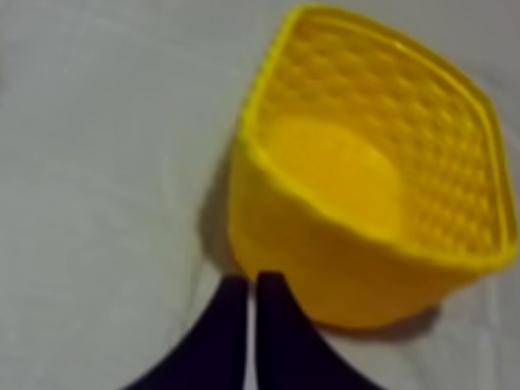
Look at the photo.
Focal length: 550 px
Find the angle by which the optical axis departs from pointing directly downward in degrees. 43°.
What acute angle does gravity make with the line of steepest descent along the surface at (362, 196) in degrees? 90°.
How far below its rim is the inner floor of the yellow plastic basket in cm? 10.8 centimeters.
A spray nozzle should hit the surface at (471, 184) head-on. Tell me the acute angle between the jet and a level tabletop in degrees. 11°.
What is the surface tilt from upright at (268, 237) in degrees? 9°.
